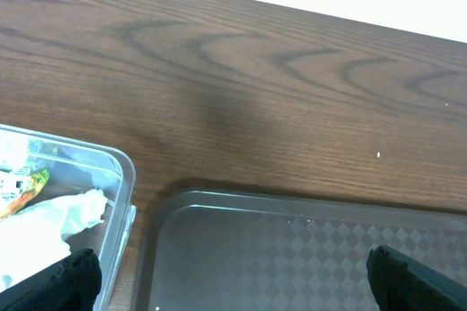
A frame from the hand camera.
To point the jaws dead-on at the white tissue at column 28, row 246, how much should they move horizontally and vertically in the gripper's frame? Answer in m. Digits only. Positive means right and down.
-0.161, 0.089
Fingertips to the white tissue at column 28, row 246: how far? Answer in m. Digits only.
0.211
